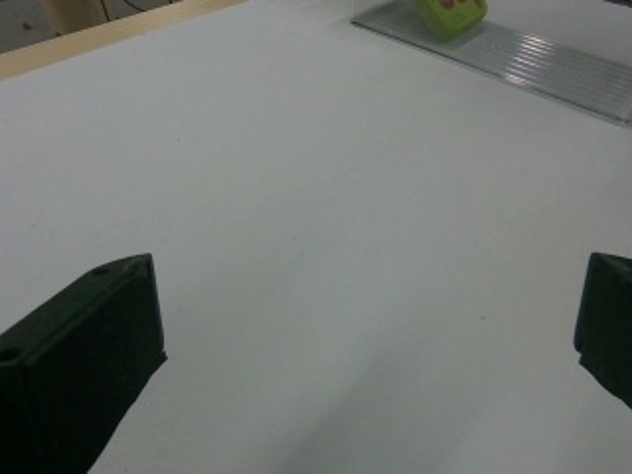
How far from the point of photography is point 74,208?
0.229m

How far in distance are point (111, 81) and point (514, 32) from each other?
0.351 meters

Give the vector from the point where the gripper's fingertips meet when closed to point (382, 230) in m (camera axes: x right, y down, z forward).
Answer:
(0.021, -0.011, 0.111)

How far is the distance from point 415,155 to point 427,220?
57 mm

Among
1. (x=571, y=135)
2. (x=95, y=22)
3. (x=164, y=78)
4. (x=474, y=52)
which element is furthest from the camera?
(x=95, y=22)

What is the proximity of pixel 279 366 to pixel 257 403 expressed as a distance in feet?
0.056

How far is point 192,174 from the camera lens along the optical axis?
24.9 cm

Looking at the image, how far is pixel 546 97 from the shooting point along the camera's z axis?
31.9cm

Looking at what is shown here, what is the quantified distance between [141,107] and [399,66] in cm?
20.0

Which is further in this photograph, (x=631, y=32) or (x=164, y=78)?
(x=631, y=32)

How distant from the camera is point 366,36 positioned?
0.381 meters

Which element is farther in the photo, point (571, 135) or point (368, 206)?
point (571, 135)

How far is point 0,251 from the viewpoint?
0.208 m

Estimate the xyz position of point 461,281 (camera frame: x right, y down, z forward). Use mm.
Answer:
(70, 21, 203)

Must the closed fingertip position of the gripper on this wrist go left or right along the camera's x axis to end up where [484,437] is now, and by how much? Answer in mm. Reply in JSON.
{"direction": "right", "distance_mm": 49}

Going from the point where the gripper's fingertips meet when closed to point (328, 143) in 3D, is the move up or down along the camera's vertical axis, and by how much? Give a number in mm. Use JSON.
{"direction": "up", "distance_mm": 67}

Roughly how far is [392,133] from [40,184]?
210mm

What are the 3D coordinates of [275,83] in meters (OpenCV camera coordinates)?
(-0.030, -0.114, 0.321)

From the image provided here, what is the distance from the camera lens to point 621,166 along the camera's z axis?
26.5 cm

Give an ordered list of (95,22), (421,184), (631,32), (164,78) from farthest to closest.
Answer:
(95,22) → (631,32) → (164,78) → (421,184)

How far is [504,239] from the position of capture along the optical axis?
22.2 cm

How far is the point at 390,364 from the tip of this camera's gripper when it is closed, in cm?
7.8

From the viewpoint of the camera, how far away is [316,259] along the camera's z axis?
0.211 metres

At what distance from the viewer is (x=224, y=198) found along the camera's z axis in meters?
0.237

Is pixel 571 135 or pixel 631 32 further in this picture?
pixel 631 32

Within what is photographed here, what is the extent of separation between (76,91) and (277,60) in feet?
0.486

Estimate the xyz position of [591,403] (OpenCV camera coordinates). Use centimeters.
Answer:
(11.0, 6.7, 16.5)
